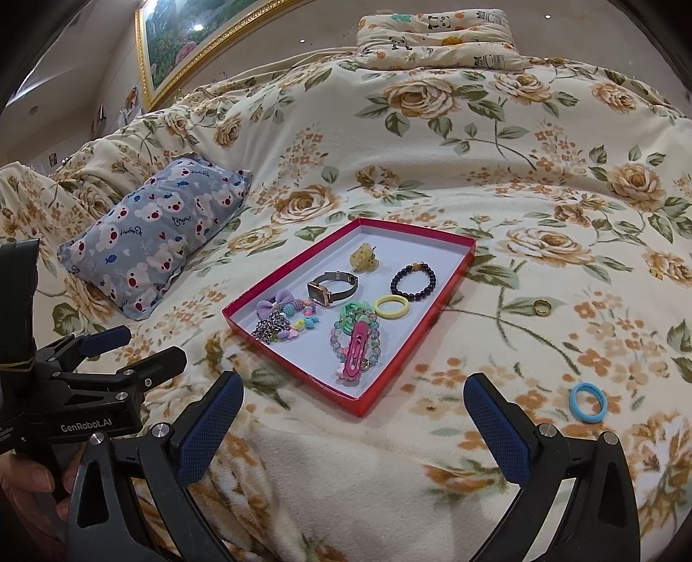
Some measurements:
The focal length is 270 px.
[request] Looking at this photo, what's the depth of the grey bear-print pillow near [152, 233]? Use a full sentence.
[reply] The camera sees the grey bear-print pillow near [152, 233] at a depth of 49 cm.
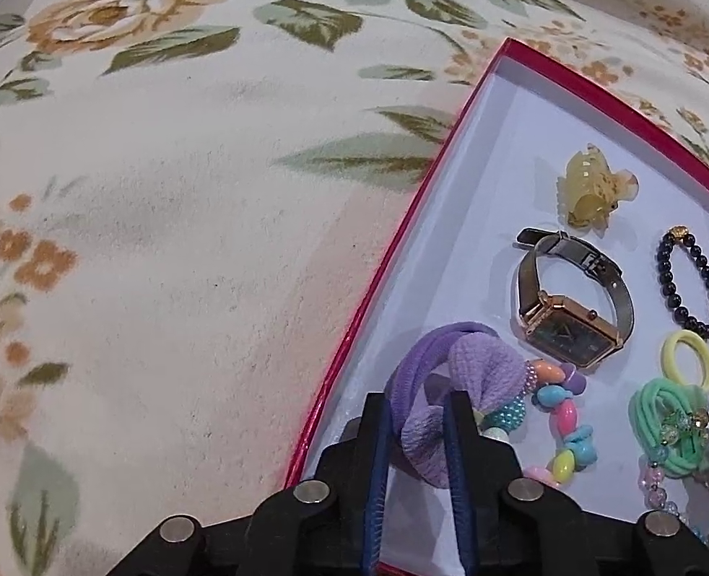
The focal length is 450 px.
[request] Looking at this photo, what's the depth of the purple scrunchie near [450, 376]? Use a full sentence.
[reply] The camera sees the purple scrunchie near [450, 376] at a depth of 13 cm.
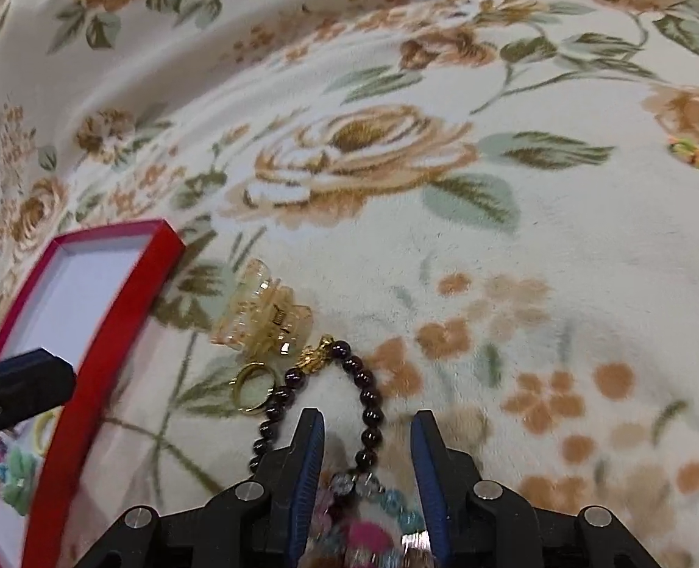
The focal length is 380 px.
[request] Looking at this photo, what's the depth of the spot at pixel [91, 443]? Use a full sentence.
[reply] The camera sees the spot at pixel [91, 443] at a depth of 17 cm.
